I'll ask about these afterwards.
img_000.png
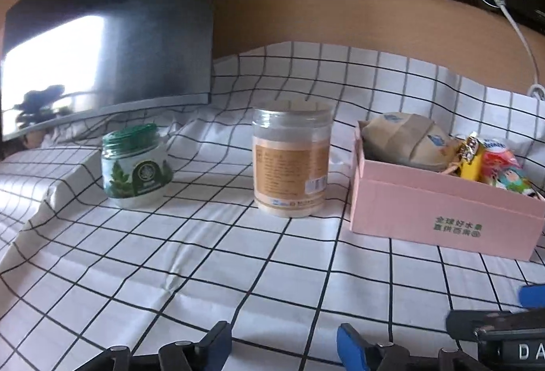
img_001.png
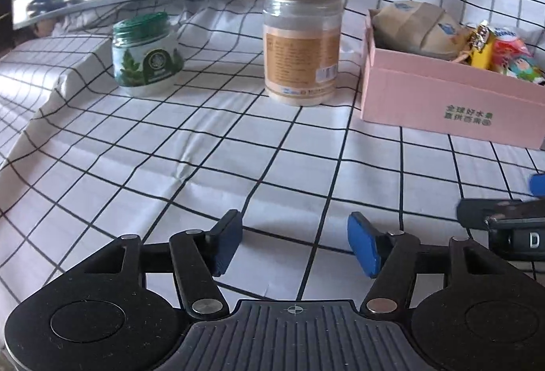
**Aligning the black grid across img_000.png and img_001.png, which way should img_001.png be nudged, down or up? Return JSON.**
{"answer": "down"}

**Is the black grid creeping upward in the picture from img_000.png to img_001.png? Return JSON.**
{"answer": "yes"}

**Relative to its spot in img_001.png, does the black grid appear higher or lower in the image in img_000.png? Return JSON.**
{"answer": "lower"}

